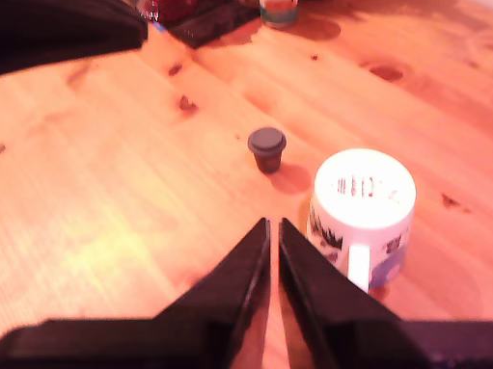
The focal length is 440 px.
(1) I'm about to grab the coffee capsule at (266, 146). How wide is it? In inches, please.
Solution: 1.2 in.
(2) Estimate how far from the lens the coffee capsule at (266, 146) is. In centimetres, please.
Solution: 39.7 cm.
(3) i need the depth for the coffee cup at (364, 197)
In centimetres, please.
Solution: 29.3 cm.
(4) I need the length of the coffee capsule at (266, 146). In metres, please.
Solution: 0.047 m.
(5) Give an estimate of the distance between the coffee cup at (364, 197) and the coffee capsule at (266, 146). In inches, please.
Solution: 5.0 in.
